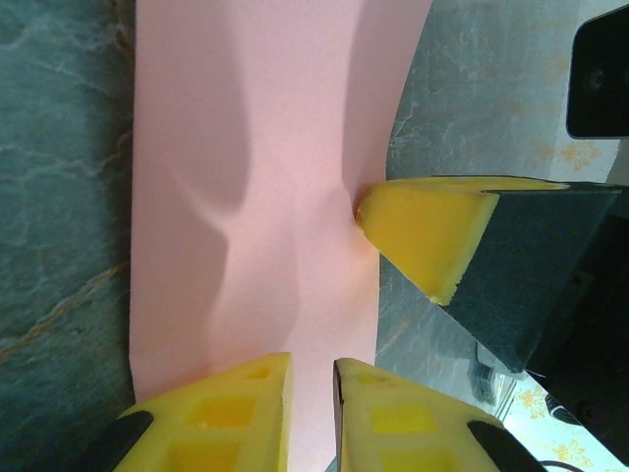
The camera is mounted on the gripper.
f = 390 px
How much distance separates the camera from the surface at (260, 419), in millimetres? Close to 66 millimetres.
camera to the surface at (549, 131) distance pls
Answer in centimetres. Estimated at 51.6 centimetres.
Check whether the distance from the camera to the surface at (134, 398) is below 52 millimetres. no
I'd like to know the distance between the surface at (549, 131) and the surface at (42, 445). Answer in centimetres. My estimate is 61.0 centimetres.
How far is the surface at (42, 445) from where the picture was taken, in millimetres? The surface at (42, 445) sits about 61 millimetres away.
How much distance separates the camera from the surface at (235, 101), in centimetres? 7.9 centimetres.
